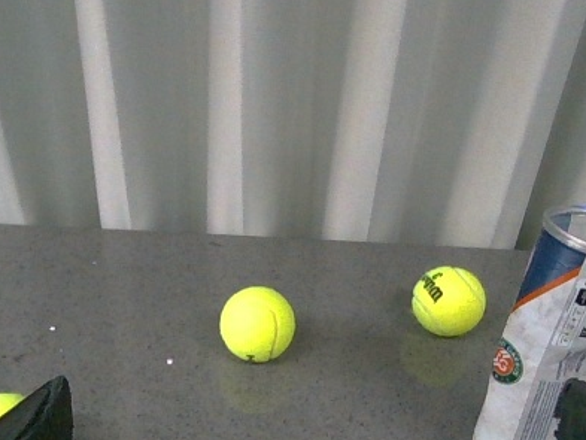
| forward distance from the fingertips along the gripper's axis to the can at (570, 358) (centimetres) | 19.8 |
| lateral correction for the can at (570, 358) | right |
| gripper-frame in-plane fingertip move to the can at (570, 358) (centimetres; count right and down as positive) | [17.5, 14.3] |
